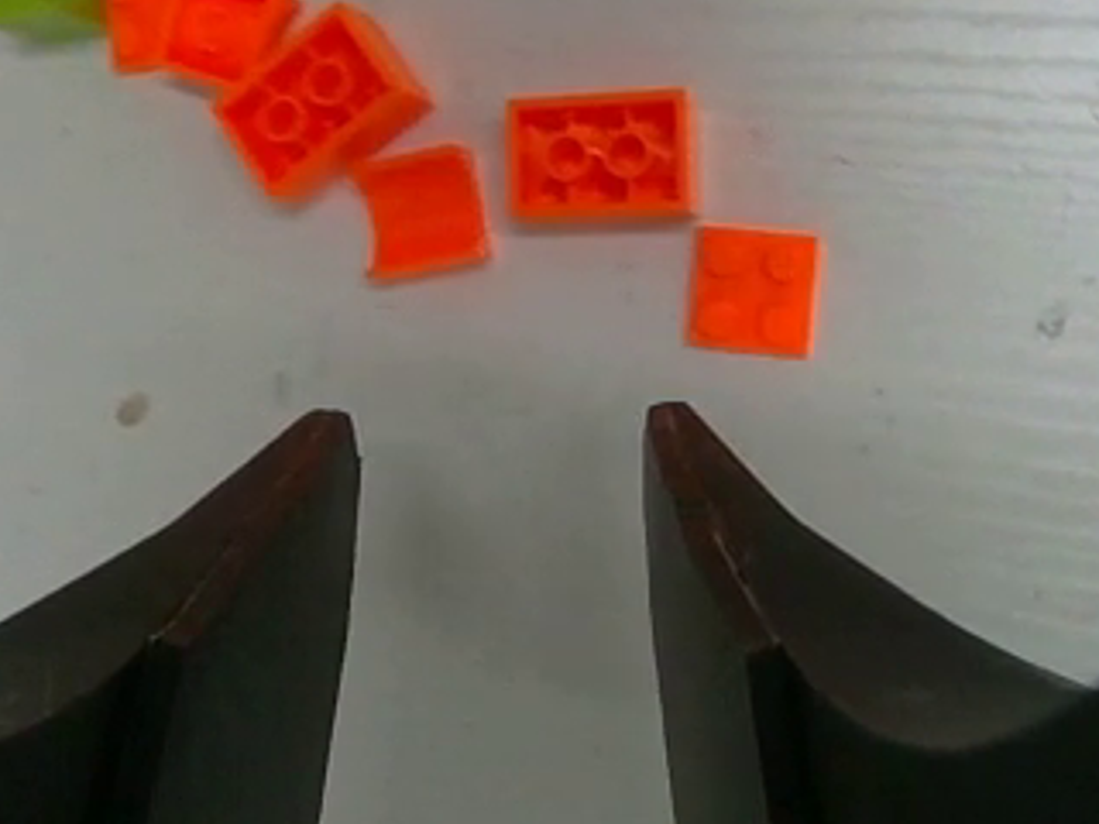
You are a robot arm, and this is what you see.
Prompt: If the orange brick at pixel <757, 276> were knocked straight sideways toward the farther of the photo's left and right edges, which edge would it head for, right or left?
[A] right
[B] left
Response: [B]

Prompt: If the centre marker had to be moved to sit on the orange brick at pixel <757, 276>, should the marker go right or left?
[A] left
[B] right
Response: [B]

